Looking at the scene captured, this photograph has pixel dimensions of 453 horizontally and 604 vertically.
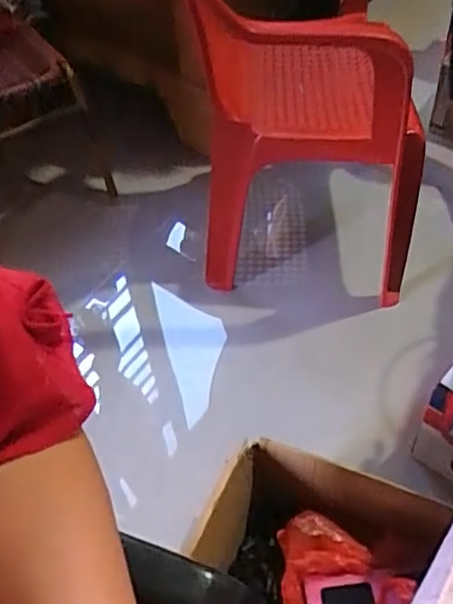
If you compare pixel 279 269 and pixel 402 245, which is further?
pixel 279 269

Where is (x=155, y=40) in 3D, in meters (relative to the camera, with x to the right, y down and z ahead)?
(-0.133, -0.490, 1.156)

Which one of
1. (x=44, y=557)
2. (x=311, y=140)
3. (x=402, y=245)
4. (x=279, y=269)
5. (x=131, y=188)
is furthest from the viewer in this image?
(x=131, y=188)

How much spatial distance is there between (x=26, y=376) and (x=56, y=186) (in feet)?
3.467

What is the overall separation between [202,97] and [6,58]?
34.2cm

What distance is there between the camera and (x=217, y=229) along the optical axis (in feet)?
3.427

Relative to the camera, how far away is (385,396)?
103.1 cm

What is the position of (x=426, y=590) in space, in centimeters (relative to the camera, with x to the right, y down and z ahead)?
(11.0, 15.9, 33.7)

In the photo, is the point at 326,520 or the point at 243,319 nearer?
the point at 326,520

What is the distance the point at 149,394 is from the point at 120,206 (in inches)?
61.12

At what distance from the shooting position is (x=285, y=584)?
68.3 cm

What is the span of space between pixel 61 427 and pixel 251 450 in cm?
41.6

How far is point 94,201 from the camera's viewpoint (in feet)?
4.235

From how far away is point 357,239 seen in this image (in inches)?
42.87

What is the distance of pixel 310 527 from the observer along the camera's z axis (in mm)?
708

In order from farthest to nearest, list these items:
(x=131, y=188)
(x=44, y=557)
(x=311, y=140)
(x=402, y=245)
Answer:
(x=131, y=188), (x=402, y=245), (x=311, y=140), (x=44, y=557)

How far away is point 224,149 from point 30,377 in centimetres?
67.9

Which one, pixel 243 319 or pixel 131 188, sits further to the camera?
pixel 131 188

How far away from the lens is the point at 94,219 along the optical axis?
1.278m

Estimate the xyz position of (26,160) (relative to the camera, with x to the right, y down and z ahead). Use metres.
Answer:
(-0.409, -0.293, 1.299)

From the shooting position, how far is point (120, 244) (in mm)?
1261

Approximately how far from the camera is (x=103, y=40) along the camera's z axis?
1.243 metres

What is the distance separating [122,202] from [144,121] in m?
0.166
